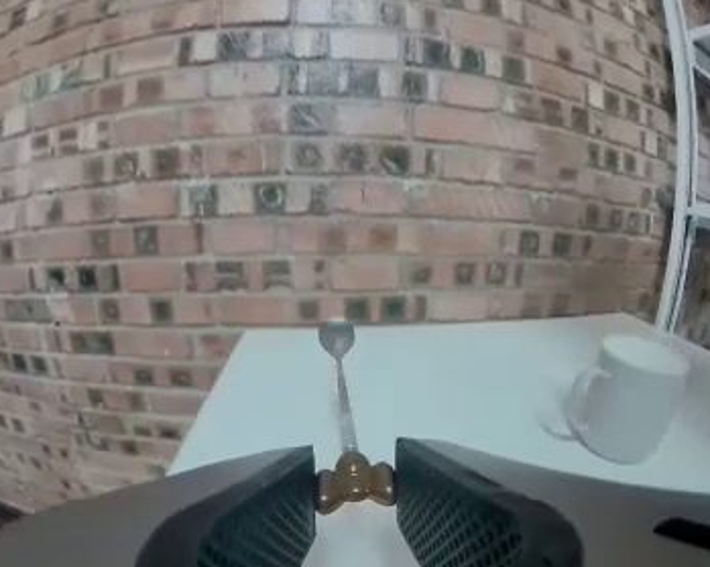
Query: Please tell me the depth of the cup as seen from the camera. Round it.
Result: 18 cm.
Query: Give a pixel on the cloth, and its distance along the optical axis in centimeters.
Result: No cloth visible.
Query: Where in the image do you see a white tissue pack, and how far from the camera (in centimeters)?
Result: Not found.
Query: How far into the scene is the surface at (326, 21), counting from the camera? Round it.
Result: 40 cm.
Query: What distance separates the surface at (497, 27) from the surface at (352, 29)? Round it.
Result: 26 cm.
